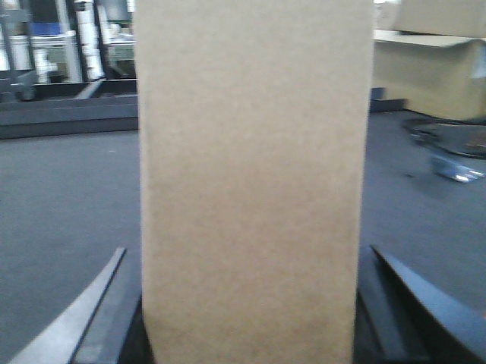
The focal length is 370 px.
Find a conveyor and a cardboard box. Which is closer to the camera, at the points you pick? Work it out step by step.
Conveyor: pixel (67, 189), depth ~ 77.5 cm
Cardboard box: pixel (250, 175), depth ~ 8.4 cm
Depths: 8.4 < 77.5
Answer: cardboard box
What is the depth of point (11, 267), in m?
0.540
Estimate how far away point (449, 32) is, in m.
1.002
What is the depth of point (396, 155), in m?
0.922
